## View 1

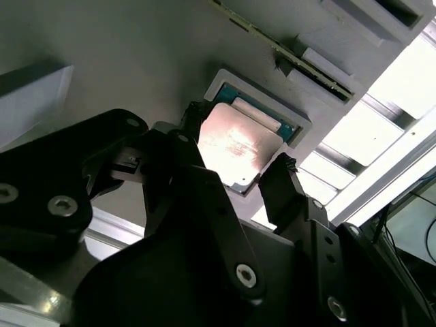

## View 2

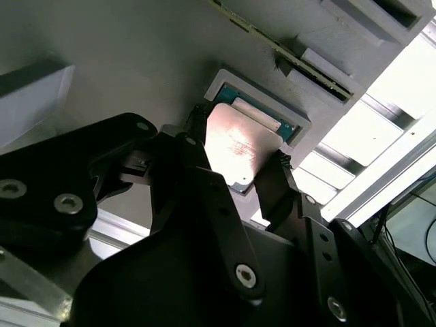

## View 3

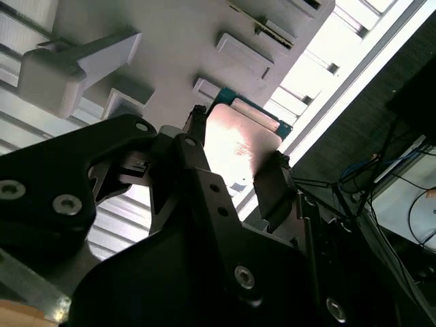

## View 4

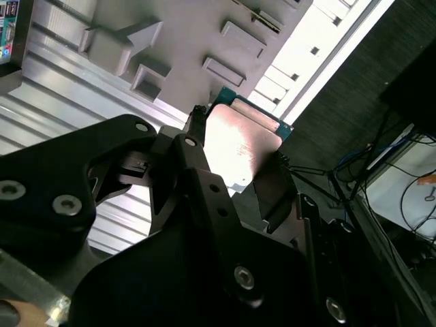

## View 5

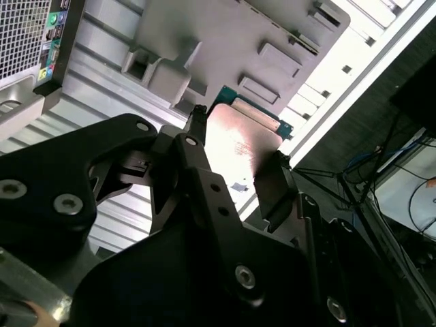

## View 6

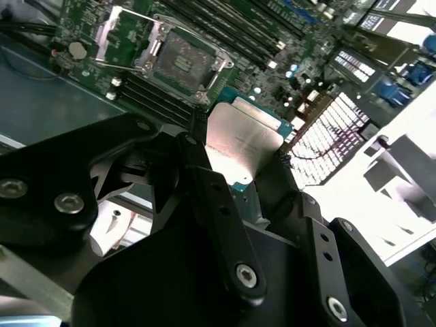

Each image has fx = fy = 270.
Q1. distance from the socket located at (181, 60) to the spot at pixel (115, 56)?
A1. 8.0 cm

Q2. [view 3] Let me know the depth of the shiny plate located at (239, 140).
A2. 14.5 cm

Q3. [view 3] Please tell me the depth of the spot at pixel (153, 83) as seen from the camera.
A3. 28.2 cm

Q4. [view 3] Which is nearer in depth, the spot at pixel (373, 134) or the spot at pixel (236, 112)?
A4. the spot at pixel (236, 112)

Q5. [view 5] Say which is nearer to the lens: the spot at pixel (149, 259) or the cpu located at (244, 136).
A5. the spot at pixel (149, 259)

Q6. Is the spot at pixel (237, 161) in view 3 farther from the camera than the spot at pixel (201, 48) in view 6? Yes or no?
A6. no

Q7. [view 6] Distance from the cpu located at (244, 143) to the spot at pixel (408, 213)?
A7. 46.4 cm

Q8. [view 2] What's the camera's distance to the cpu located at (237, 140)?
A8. 14.4 cm

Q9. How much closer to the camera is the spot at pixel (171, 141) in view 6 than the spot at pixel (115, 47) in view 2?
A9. 2.5 cm

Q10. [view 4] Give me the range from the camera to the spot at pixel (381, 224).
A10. 154.1 cm

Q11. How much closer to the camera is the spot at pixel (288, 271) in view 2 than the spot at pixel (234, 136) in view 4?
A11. 6.5 cm

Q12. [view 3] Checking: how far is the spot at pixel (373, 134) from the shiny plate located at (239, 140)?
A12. 128.6 cm

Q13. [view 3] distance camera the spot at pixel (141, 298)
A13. 5.6 cm

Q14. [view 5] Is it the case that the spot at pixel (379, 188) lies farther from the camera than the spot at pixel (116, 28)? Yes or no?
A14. yes

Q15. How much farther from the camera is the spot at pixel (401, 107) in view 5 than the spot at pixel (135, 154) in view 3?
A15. 106.4 cm

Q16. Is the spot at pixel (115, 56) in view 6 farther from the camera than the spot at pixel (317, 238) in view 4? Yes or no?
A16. yes

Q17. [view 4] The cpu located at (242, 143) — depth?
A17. 14.5 cm

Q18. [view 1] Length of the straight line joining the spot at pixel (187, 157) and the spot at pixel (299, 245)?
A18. 5.0 cm

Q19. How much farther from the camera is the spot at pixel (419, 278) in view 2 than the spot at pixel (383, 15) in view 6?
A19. 121.0 cm

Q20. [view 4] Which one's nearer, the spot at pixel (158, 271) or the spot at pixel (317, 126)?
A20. the spot at pixel (158, 271)

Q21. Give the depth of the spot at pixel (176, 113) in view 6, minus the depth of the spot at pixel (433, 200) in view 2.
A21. -71.0 cm

